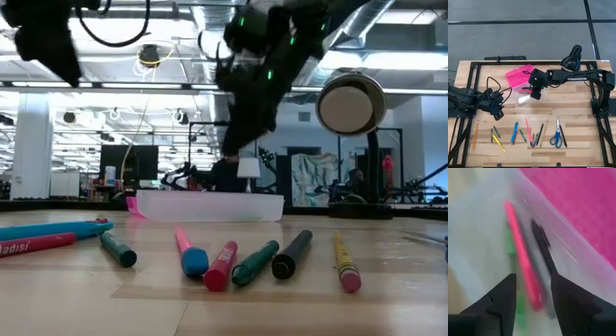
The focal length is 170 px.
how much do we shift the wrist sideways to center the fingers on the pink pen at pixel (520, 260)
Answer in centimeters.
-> Left by 0.7cm.
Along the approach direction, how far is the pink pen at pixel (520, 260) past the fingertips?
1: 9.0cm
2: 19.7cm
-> 1
